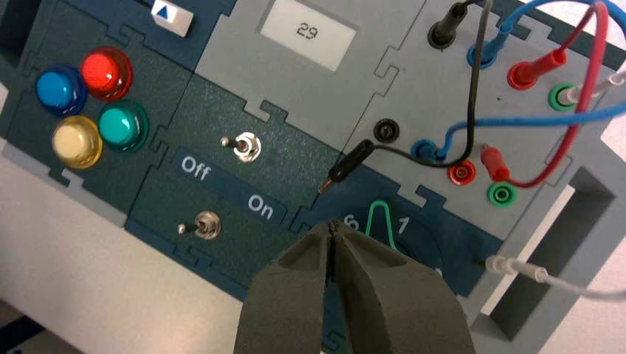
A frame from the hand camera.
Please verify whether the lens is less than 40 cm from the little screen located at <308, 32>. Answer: yes
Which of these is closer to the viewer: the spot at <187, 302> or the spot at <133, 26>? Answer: spot at <133, 26>
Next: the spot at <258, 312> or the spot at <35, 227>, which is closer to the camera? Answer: spot at <258, 312>
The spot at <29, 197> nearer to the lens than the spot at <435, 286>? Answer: no
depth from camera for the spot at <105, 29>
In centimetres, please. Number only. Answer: 18.9
